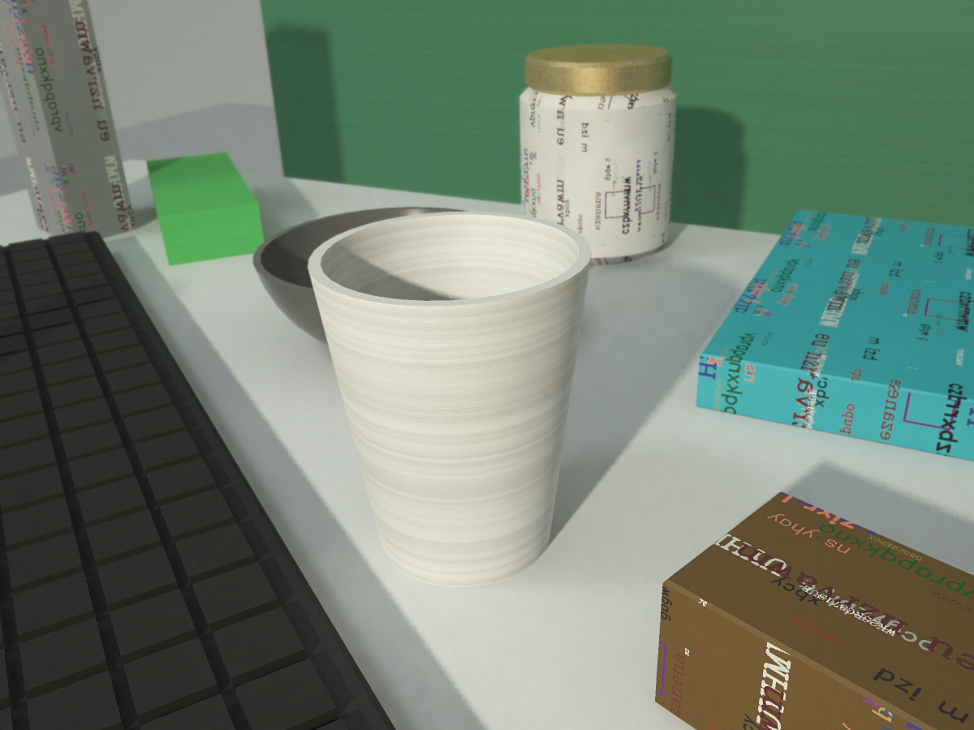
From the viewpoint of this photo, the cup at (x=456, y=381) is twenty centimetres away.
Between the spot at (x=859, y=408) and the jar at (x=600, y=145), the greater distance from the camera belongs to the jar at (x=600, y=145).
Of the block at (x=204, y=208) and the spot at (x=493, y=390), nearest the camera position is the spot at (x=493, y=390).
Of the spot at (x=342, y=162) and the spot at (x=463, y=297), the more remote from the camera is the spot at (x=342, y=162).
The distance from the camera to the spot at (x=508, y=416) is twenty-one centimetres.
